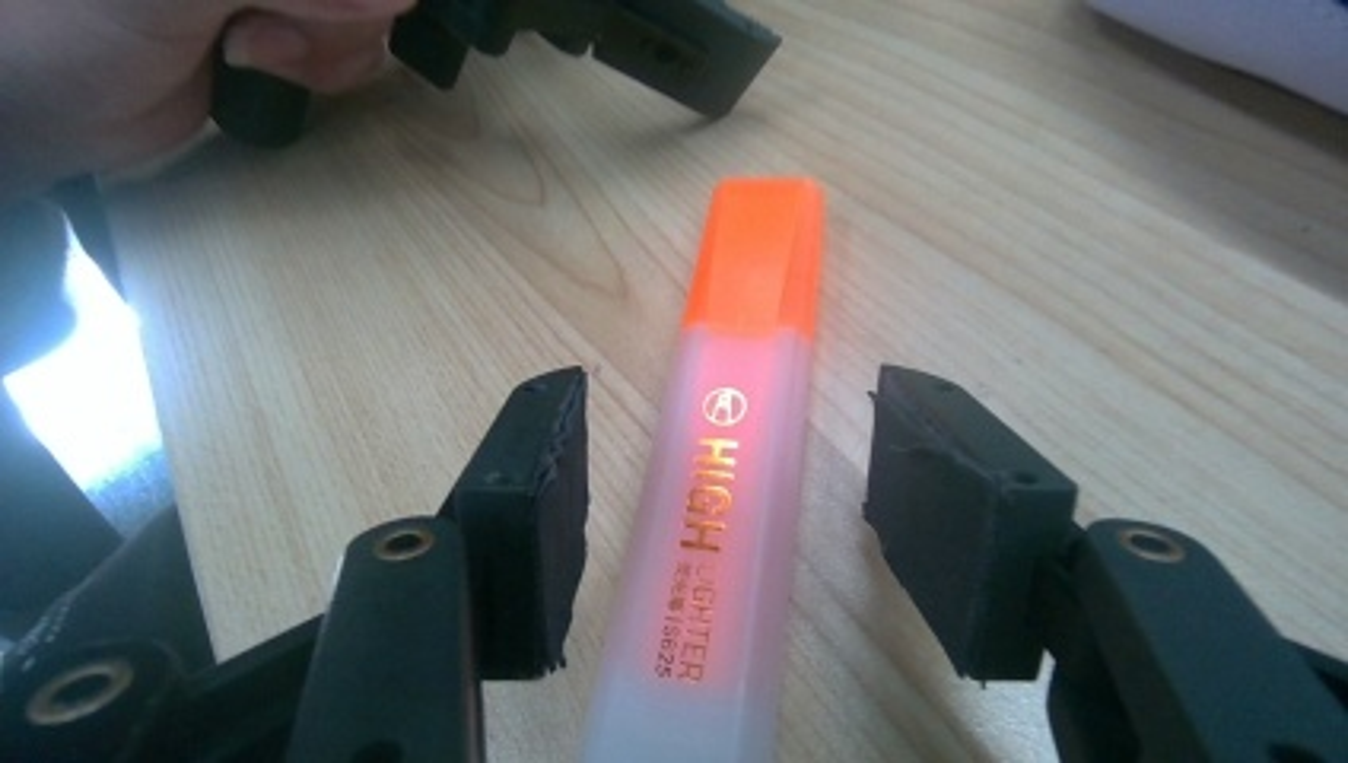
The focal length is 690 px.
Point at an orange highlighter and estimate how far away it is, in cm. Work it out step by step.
Position in the image: (732, 491)
Edges: (650, 465), (798, 481)
Size in the image = sqrt((798 - 650)^2 + (481 - 465)^2) = 149 px
True size: about 2.4 cm
Depth = focal length * true size / size in the image = 690 * 2.4 / 149 = 11.1 cm
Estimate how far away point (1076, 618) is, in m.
0.06
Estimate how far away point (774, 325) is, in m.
0.12
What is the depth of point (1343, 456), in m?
0.11
